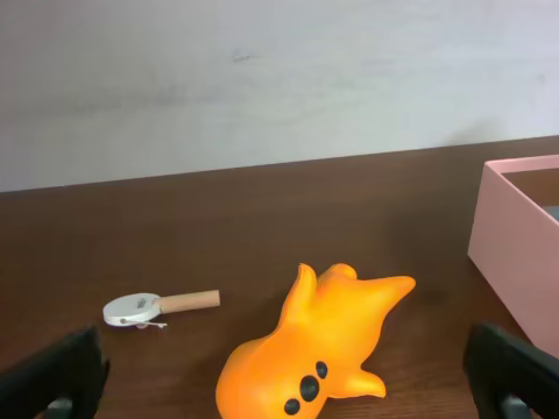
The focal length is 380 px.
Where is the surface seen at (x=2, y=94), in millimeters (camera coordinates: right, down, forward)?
(-409, -170, 564)

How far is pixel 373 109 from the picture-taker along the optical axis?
0.582 m

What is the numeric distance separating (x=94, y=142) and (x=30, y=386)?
60.0 centimetres

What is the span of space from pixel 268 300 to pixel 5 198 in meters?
0.521

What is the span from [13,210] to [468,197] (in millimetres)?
649

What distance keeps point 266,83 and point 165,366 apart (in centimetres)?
41.2

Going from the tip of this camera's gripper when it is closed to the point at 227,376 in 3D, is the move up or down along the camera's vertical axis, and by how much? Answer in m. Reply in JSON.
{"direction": "down", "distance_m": 0.064}

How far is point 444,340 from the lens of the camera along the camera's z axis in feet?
0.950

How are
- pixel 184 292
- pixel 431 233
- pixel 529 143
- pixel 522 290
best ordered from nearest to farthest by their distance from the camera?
1. pixel 522 290
2. pixel 184 292
3. pixel 431 233
4. pixel 529 143

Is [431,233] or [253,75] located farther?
[253,75]

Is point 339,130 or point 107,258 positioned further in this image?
point 339,130

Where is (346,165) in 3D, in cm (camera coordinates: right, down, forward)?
(10.5, -6.8, 58.9)

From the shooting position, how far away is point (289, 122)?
0.589m

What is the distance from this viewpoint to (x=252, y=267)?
39.6 cm

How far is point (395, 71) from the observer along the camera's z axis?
555 mm

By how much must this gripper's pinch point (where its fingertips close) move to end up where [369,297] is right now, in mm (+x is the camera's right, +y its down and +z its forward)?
(61, 27, 166)

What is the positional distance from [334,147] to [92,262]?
38.5 centimetres

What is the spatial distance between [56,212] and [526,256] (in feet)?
1.903

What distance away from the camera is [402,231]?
1.379 ft

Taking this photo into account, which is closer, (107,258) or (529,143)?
(107,258)

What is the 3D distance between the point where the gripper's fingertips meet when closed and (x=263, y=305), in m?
0.256

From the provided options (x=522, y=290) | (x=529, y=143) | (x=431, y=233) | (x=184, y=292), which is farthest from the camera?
(x=529, y=143)

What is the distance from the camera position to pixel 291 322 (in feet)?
0.779

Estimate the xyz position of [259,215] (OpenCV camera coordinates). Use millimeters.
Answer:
(-26, 8, 485)

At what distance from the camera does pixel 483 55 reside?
0.545 m

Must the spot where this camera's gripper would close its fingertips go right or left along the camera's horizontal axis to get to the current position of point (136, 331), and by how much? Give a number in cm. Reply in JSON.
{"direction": "left", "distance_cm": 12.7}

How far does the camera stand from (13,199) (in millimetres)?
611
